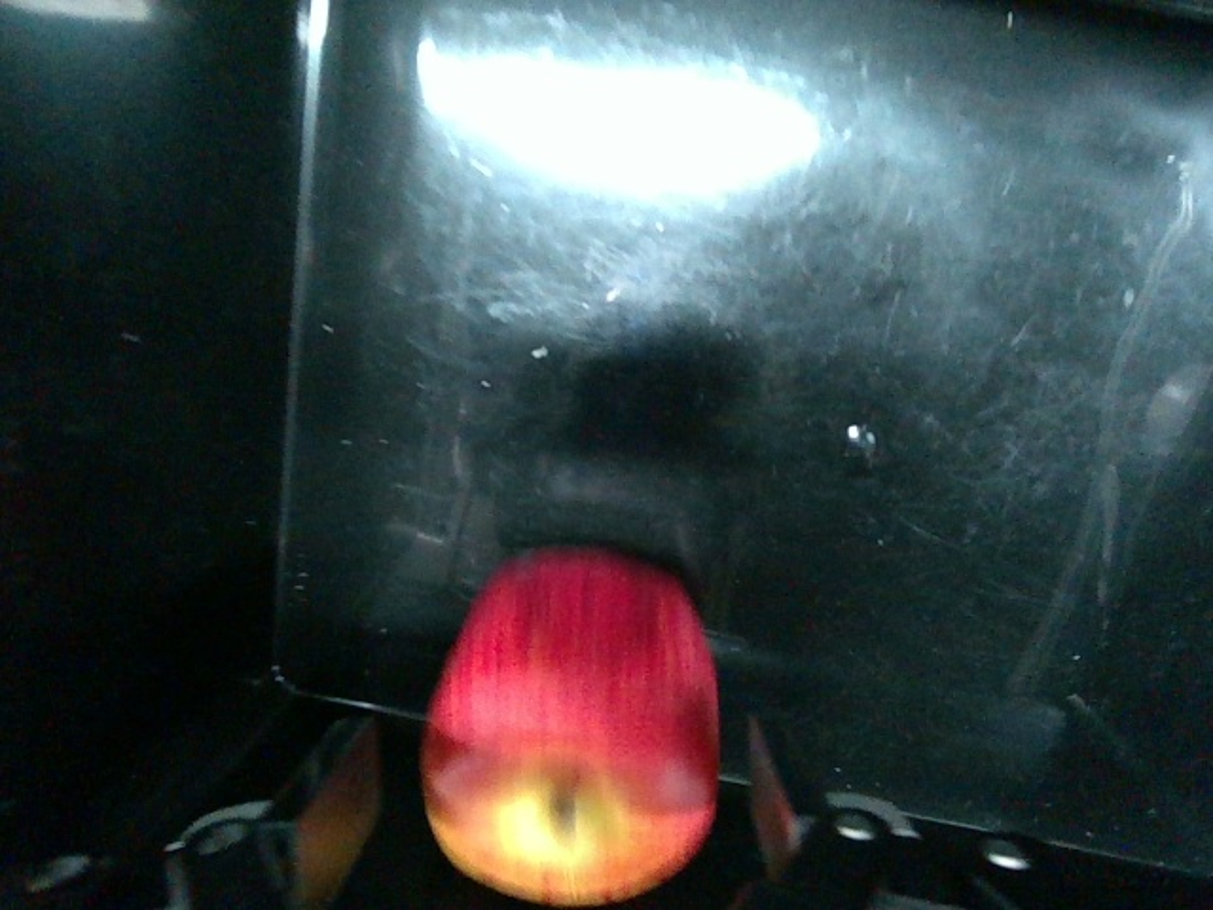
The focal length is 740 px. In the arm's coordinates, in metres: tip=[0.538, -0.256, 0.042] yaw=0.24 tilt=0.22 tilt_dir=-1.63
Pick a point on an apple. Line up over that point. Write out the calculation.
Apple: at (567, 728)
Spot straight below the gripper: (566, 741)
Error right in the picture: about 0.004 m
Error up in the picture: about 0.019 m
Picture right, in the arm's axes = (cos(yaw), sin(yaw)) = (cos(0.24), sin(0.24)) = (0.971, 0.238)
Picture up, in the arm's axes = (-sin(yaw), cos(yaw)) = (-0.238, 0.971)
Move = error right * picture right + error up * picture up = 0.004 * (0.971, 0.238) + 0.019 * (-0.238, 0.971) = (-0.001, 0.019) m
New position = tip + move = (0.538, -0.256) + (-0.001, 0.019) = (0.537, -0.237) m
Length of the move = sqrt((-0.001)^2 + 0.019^2) = 0.019 m
Lined up already (within 0.02 m)? 0.019 < 0.02, so yes
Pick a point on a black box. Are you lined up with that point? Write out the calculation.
Black box: at (853, 378)
Spot straight below the gripper: (566, 741)
Error right in the picture: about 0.070 m
Error up in the picture: about 0.072 m
Picture right, in the arm's axes = (cos(yaw), sin(yaw)) = (cos(0.24), sin(0.24)) = (0.971, 0.238)
Picture up, in the arm's axes = (-sin(yaw), cos(yaw)) = (-0.238, 0.971)
Move = error right * picture right + error up * picture up = 0.070 * (0.971, 0.238) + 0.072 * (-0.238, 0.971) = (0.051, 0.087) m
New position = tip + move = (0.538, -0.256) + (0.051, 0.087) = (0.589, -0.169) m
Length of the move = sqrt(0.051^2 + 0.087^2) = 0.101 m
Lined up (within 0.02 m)? 0.101 >= 0.02, so no
